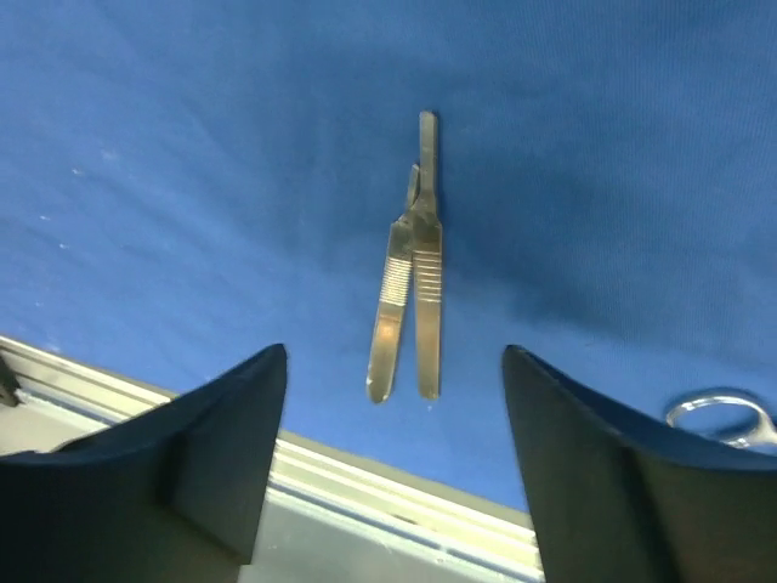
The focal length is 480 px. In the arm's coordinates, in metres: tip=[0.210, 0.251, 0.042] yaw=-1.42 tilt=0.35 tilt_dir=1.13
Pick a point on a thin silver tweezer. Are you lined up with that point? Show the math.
Thin silver tweezer: pixel (417, 231)
Where the gripper would land: (417, 301)
Error right in the picture ~ -0.001 m
Error up in the picture ~ 0.029 m
Picture right, in the arm's axes = (cos(yaw), sin(yaw)) = (cos(-1.42), sin(-1.42)) = (0.150, -0.989)
Picture up, in the arm's axes = (-sin(yaw), cos(yaw)) = (0.989, 0.150)
Move = error right * picture right + error up * picture up = -0.001 * (0.150, -0.989) + 0.029 * (0.989, 0.150) = (0.029, 0.005) m
Target = tip + move = (0.210, 0.251) + (0.029, 0.005) = (0.239, 0.256) m
Length of the move = sqrt(0.029**2 + 0.005**2) = 0.029 m
Lined up (within 0.02 m)? 0.029 >= 0.02, so no
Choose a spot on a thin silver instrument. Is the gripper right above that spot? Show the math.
Thin silver instrument: pixel (759, 431)
Where the gripper would land: (417, 301)
Error right in the picture ~ 0.121 m
Error up in the picture ~ -0.028 m
Picture right, in the arm's axes = (cos(yaw), sin(yaw)) = (cos(-1.42), sin(-1.42)) = (0.150, -0.989)
Picture up, in the arm's axes = (-sin(yaw), cos(yaw)) = (0.989, 0.150)
Move = error right * picture right + error up * picture up = 0.121 * (0.150, -0.989) + (-0.028) * (0.989, 0.150) = (-0.010, -0.124) m
Target = tip + move = (0.210, 0.251) + (-0.010, -0.124) = (0.200, 0.127) m
Length of the move = sqrt((-0.010)**2 + (-0.124)**2) = 0.124 m
Lined up (within 0.02 m)? 0.124 >= 0.02, so no
